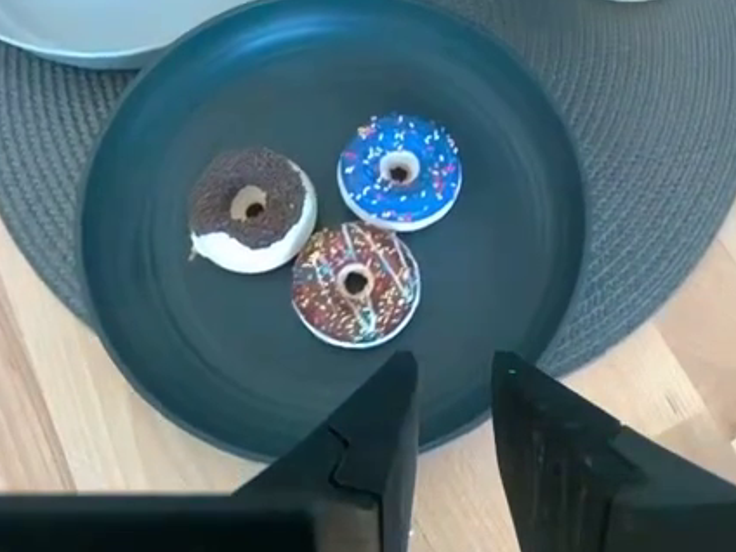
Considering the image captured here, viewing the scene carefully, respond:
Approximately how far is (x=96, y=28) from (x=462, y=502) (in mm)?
264

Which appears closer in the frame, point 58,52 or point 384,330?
point 384,330

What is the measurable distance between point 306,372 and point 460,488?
0.075 metres

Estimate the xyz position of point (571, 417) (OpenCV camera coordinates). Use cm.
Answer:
(2.8, 1.9, 7.5)

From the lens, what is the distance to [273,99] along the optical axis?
0.815 feet

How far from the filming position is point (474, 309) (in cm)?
22.1

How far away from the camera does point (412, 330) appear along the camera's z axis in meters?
0.220

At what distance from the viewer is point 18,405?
235 mm

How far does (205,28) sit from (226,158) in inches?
2.19

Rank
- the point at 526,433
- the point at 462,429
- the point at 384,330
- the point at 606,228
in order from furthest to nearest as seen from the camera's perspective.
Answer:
the point at 606,228, the point at 384,330, the point at 462,429, the point at 526,433

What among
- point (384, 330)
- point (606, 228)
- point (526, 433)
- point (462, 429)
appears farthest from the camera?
point (606, 228)

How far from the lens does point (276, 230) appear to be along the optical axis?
21.9 centimetres

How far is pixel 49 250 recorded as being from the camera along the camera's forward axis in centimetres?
24.9

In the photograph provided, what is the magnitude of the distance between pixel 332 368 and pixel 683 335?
144mm

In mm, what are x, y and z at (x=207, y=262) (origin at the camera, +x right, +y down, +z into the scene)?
(-64, -5, 233)

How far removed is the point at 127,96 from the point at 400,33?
0.115 metres

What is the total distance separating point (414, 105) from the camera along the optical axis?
0.245 meters

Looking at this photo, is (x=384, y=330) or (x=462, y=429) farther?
(x=384, y=330)

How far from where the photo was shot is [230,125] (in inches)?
9.68

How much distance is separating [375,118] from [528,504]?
0.178m

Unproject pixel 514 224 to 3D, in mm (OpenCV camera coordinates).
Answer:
(61, -21, 230)

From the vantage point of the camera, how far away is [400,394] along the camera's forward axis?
8.4 centimetres
